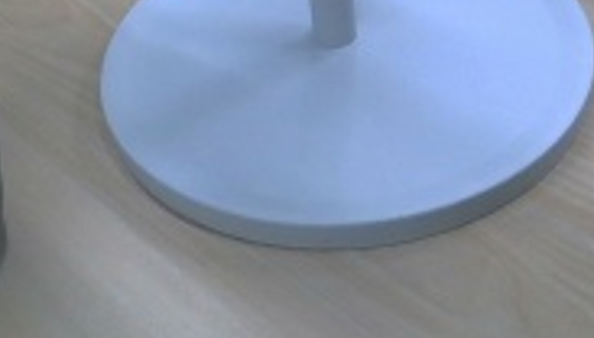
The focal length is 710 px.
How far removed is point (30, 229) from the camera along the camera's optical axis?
0.263 m

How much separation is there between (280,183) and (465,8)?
0.124 m

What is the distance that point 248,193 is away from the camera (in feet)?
0.817

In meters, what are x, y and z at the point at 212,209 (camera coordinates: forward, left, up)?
(0.247, 0.030, -0.014)

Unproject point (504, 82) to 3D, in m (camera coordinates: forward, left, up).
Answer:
(0.273, -0.079, 0.033)

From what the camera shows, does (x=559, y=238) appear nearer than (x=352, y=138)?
Yes

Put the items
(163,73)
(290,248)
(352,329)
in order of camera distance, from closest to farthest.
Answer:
(352,329) < (290,248) < (163,73)

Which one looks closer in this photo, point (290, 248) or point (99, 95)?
point (290, 248)

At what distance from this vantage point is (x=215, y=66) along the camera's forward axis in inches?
11.80

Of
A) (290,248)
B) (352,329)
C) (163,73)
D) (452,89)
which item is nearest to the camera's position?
(352,329)

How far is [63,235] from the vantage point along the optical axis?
0.260 metres

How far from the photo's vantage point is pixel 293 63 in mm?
296

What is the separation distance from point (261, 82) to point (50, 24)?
138mm

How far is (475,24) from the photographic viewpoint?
299 millimetres

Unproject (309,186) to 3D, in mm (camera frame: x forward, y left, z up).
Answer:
(248, -4, -6)

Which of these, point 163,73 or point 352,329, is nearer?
point 352,329

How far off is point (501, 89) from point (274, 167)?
92mm

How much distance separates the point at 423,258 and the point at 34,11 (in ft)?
0.830

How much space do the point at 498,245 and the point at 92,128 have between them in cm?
16.9

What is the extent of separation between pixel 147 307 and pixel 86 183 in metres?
0.066

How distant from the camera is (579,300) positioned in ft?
0.727

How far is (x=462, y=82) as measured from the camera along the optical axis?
0.276 metres

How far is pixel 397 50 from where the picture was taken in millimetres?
294
